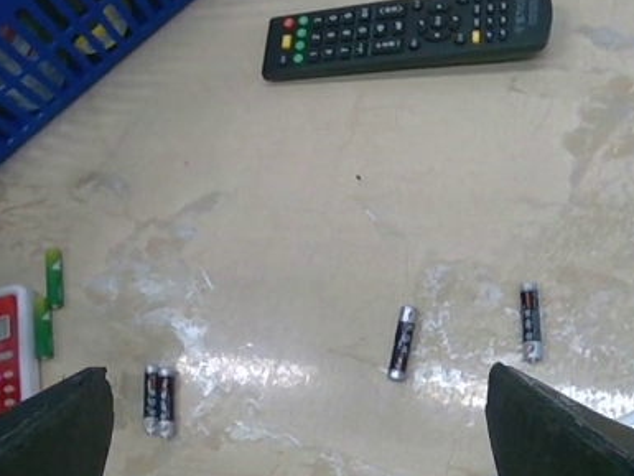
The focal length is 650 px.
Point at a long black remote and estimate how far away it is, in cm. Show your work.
Pixel: (499, 22)
Edge pixels: (266, 52), (550, 16)
Size in the image = √((550 - 266)² + (52 - 16)²) = 286 px
Real size ≈ 18.2 cm
Depth = focal length × real size / size in the image = 650 × 18.2 / 286 = 41.4 cm
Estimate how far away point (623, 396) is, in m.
0.336
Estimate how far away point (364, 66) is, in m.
0.419
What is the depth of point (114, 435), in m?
0.414
